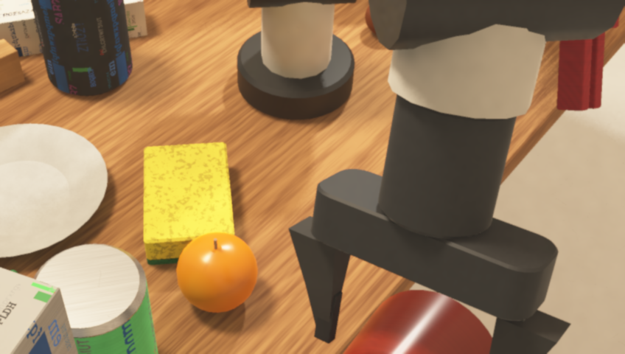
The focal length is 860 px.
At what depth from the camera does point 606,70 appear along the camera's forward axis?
2176 mm

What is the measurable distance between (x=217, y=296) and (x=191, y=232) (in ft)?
0.234

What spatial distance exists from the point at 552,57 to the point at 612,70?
1.365m

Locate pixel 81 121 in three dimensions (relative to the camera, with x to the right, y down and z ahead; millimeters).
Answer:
(-219, -53, 816)

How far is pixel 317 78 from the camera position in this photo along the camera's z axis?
82.0 centimetres

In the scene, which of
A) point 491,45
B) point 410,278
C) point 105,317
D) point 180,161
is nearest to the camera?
point 491,45

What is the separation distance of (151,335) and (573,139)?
158.9 cm

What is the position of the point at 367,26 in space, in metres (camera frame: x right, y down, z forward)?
(0.060, -0.165, 0.941)

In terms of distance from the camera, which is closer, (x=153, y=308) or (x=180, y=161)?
(x=153, y=308)

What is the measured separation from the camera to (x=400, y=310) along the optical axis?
0.494m

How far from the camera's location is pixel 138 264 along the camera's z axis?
565mm

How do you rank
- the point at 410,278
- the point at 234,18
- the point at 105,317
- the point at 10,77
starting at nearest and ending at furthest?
the point at 410,278 < the point at 105,317 < the point at 10,77 < the point at 234,18

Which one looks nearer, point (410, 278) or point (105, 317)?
point (410, 278)

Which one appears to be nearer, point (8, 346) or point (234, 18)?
point (8, 346)

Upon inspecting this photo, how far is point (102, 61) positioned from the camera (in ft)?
2.663

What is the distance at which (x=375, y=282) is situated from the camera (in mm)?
697

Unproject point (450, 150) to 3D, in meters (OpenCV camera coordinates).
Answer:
(0.063, -0.012, 0.391)

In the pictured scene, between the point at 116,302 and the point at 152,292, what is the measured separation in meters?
0.142

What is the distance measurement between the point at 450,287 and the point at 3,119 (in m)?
0.545

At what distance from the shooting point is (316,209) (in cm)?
45.0

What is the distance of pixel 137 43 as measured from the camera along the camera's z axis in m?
0.902

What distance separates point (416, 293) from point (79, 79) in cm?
45.0

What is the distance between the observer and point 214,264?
0.634 m
